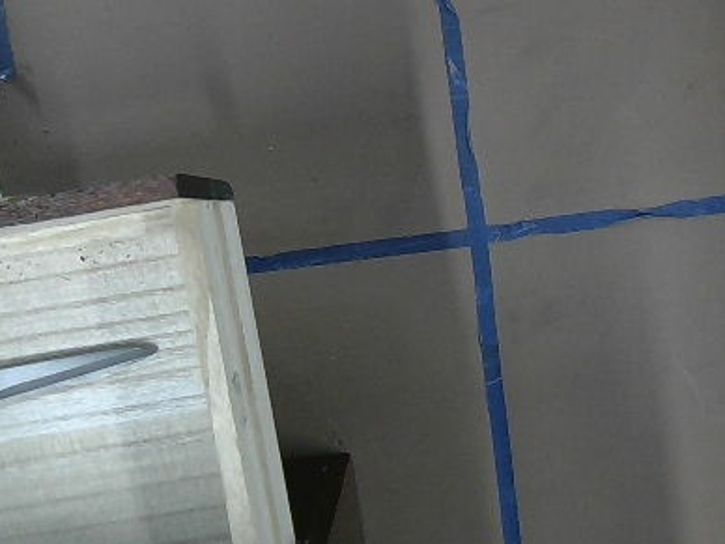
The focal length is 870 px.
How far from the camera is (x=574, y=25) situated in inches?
17.90

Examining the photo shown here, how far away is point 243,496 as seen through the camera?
1.062 ft

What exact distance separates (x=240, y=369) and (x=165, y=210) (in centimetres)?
6.9

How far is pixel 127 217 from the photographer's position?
1.001ft

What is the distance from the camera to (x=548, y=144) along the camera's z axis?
466 mm

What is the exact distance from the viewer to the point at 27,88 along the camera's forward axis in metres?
0.482

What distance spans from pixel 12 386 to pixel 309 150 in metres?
0.192

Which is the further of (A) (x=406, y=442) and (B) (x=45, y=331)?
(A) (x=406, y=442)

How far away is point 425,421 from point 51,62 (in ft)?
0.931

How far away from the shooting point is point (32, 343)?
1.246ft

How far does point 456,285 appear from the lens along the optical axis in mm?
482

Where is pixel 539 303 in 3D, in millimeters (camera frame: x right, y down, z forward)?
(99, 18, 480)

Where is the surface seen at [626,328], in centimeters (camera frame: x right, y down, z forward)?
(14.8, 3.1, 47.9)

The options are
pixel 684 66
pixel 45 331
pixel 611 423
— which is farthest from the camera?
pixel 611 423

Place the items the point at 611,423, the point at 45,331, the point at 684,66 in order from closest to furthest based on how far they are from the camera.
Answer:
the point at 45,331, the point at 684,66, the point at 611,423

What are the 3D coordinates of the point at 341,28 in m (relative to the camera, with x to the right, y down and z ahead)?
(-0.011, -0.129, 0.464)

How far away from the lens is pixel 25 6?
1.557 feet

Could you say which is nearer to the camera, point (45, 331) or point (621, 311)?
point (45, 331)

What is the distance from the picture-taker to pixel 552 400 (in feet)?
1.603

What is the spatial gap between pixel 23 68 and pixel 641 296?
359 mm

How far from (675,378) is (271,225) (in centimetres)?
24.2

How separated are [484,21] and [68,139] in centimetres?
23.4

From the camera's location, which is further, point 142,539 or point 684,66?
point 684,66
